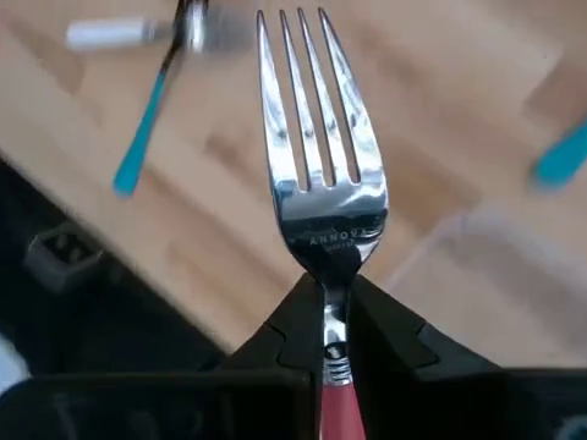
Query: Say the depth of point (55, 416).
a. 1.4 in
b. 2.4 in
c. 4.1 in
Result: a
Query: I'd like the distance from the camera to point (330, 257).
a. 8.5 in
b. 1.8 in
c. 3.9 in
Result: c
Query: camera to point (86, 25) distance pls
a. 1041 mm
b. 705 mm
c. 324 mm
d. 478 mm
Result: c
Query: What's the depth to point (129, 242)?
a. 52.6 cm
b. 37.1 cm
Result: b
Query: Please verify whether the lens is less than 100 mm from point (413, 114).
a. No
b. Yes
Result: a
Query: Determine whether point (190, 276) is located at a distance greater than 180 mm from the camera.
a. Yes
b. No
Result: a
